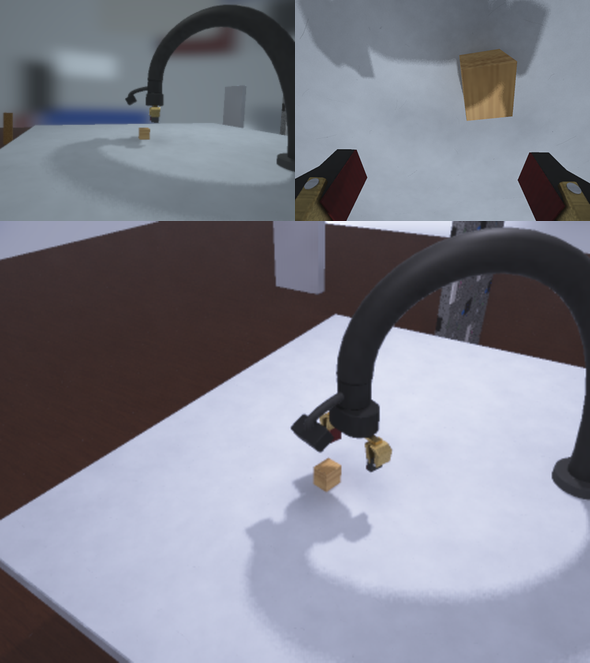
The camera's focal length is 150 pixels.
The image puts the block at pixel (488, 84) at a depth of 8.8 cm.
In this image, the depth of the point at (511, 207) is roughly 22.2 cm.
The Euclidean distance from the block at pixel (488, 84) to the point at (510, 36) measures 4.7 cm.
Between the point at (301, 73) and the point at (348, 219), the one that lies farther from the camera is the point at (348, 219).
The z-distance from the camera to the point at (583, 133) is 14.7 cm.
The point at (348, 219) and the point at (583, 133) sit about 37.0 cm from each other.
